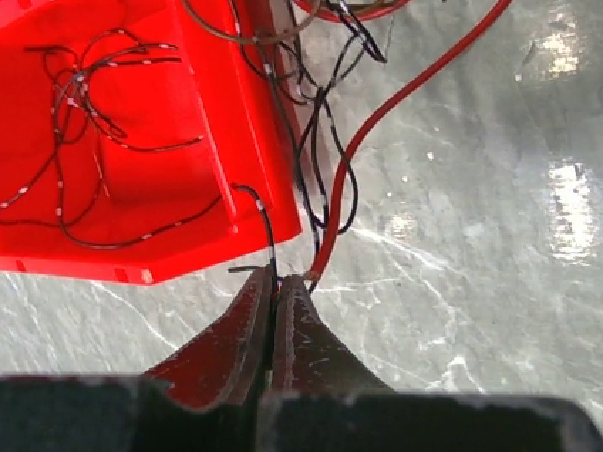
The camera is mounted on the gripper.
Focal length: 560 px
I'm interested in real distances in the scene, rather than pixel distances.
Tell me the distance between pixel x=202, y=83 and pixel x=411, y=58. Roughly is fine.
8cm or so.
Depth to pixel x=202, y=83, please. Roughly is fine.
Roughly 22cm from the viewpoint.
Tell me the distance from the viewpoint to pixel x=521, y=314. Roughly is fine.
22cm, roughly.
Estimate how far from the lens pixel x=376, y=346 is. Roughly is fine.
About 27cm from the camera.
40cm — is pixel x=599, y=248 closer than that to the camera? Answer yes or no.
yes
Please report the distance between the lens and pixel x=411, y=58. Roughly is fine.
Approximately 21cm.
